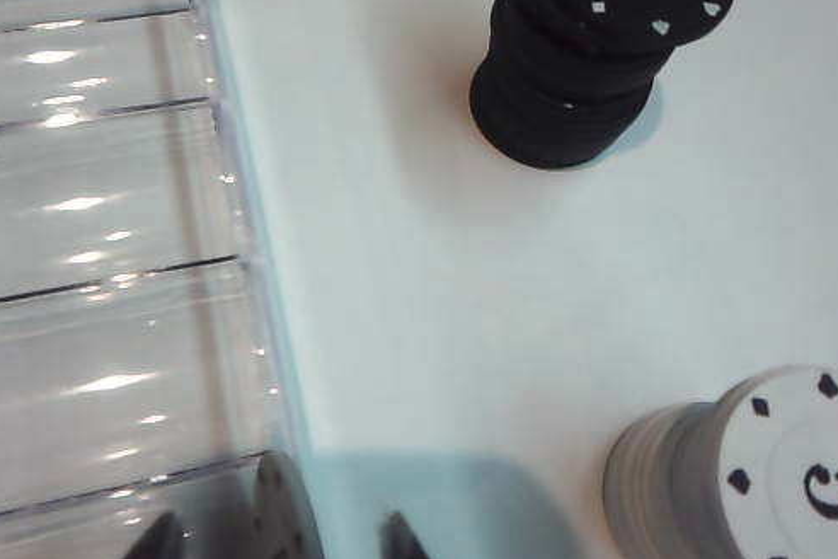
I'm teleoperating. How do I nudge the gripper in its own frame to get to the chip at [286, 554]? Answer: 0.002 m to the left, then 0.030 m down, then 0.015 m forward.
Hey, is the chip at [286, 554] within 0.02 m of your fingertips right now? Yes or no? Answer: No.
